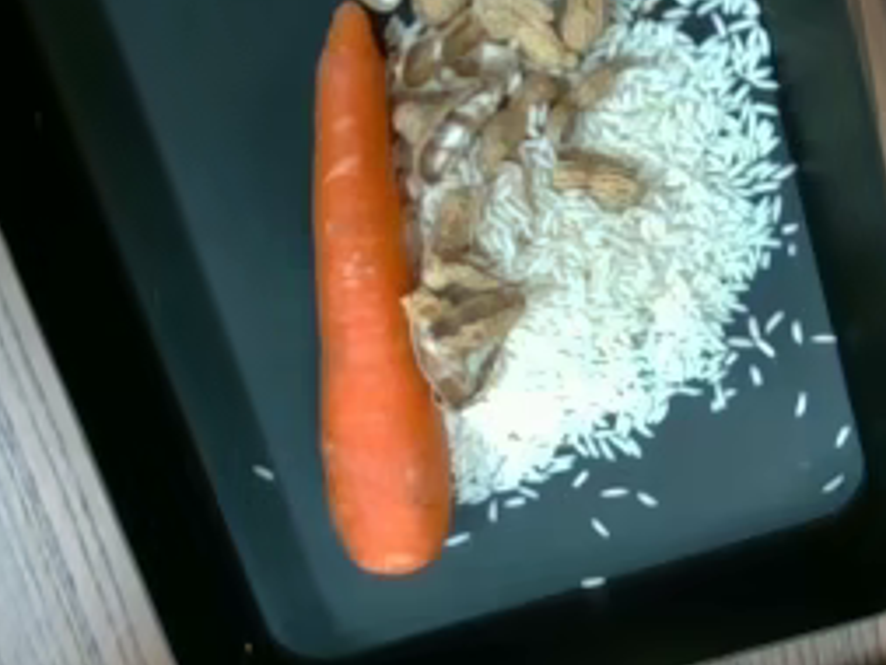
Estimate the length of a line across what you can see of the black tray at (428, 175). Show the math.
True size ≈ 19.2 cm
Edges: (27, 284), (852, 61)
Size in the image = √((852 - 27)² + (284 - 61)²) = 855 px
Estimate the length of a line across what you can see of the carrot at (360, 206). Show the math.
True size ≈ 13.4 cm
Edges: (341, 5), (397, 572)
Size in the image = √((397 - 341)² + (572 - 5)²) = 570 px
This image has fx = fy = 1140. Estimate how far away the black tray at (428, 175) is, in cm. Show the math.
Depth = focal length × true size / size in the image = 1140 × 19.2 / 855 = 25.6 cm
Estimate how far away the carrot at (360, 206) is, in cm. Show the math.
Depth = focal length × true size / size in the image = 1140 × 13.4 / 570 = 26.8 cm
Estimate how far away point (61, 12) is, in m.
0.27
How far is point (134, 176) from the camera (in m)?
0.28
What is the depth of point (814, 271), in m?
0.29
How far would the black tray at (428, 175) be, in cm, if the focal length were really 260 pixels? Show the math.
Depth = focal length × true size / size in the image = 260 × 19.2 / 855 = 5.8 cm
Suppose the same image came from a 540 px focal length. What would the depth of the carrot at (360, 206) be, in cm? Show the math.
Depth = focal length × true size / size in the image = 540 × 13.4 / 570 = 12.7 cm
